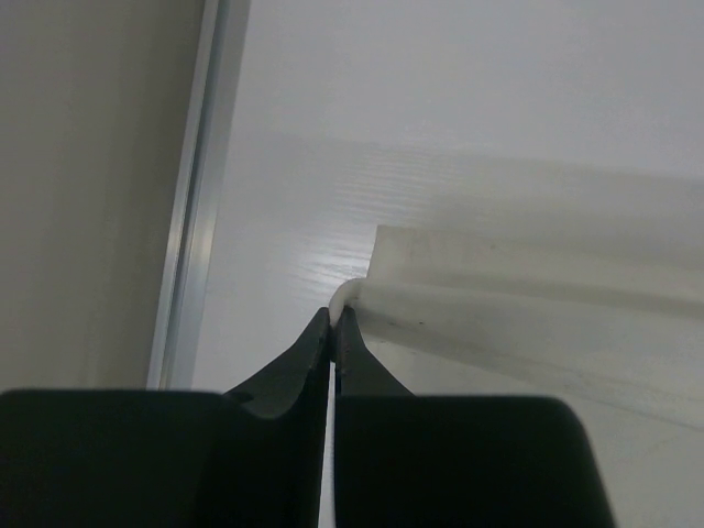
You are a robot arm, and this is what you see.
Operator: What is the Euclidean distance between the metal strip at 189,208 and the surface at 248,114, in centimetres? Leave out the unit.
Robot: 7.6
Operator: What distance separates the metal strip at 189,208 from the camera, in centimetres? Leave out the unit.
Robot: 29.8
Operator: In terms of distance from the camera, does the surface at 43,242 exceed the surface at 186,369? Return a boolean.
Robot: False
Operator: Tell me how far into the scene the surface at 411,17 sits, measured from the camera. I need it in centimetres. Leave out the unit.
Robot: 25.4
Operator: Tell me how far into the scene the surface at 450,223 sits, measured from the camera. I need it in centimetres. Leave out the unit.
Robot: 25.0
